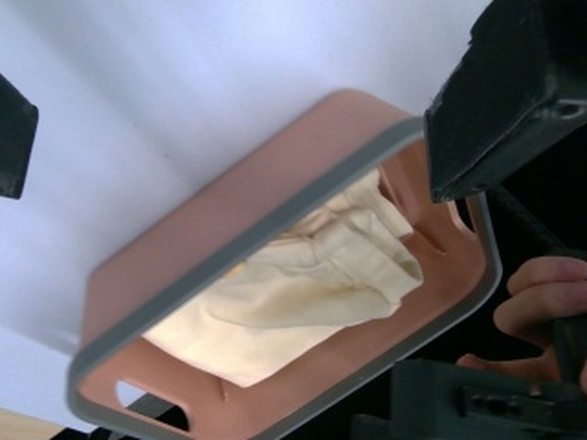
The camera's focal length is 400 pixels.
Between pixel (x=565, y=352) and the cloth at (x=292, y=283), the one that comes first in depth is pixel (x=565, y=352).
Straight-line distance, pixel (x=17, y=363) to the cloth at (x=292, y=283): 22.4 cm.
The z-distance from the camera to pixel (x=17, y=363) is 29.8 cm.
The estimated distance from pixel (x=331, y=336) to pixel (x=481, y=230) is 15.8 cm.
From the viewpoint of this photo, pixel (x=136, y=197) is 25.6 cm away.
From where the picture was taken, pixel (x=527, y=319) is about 19.5 cm away.
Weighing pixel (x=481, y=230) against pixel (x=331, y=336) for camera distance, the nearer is pixel (x=481, y=230).
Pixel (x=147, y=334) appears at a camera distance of 28.1 cm.
